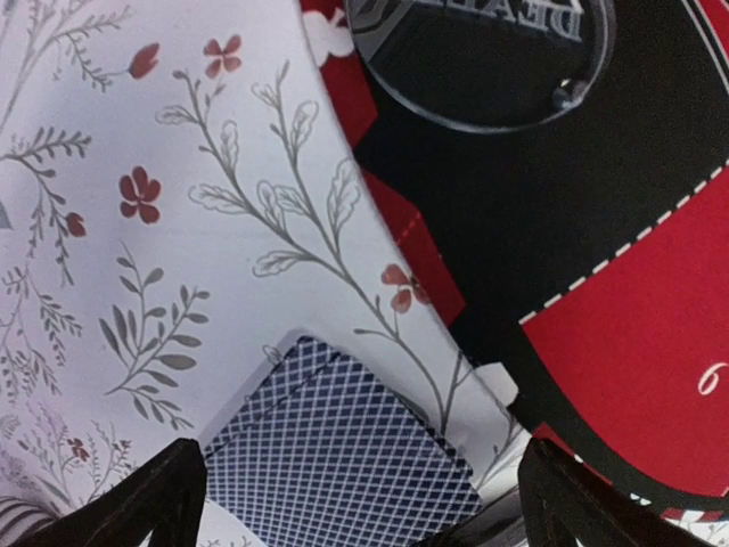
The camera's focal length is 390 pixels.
What's the distance between the spot at pixel (395, 43) and the spot at pixel (387, 505)? Give it in centimeters. A rough figure will do. Number only.
=> 12
Let me know the depth of the spot at pixel (395, 43). Give it in centimeters. A rough figure will do. Number only.
=> 7
What distance separates the spot at pixel (68, 427) from the spot at pixel (677, 181)? Give it in centimeters. A rough figure will do. Number only.
=> 24
Please compute the straight-line distance between the spot at pixel (436, 39) and the spot at pixel (489, 55). Give it in centimeters. A rough figure will do. Number only.
=> 1
Quick one: depth of the spot at pixel (68, 427)? Give it in centimeters. A rough figure will do. Number only.
=> 13
Is the distance from the camera to the spot at pixel (387, 505) greater than the distance to the spot at pixel (436, 39)?
=> yes
